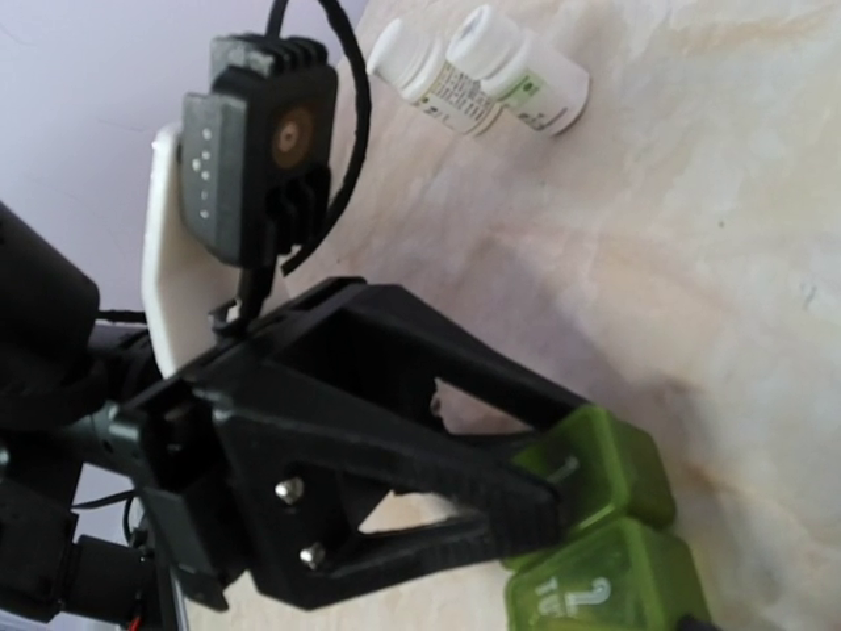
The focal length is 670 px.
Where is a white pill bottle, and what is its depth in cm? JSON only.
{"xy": [521, 71], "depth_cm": 22.9}
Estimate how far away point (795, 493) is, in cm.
12.5
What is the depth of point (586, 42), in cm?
25.7
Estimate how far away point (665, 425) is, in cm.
16.1
